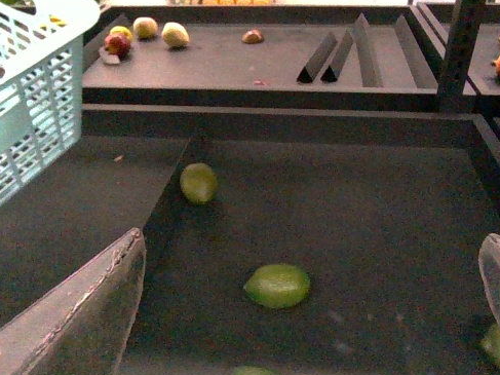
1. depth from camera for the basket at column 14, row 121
399 mm
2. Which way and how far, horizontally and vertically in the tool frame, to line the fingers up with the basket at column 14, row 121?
268 mm left and 102 mm down
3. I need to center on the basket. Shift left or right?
left
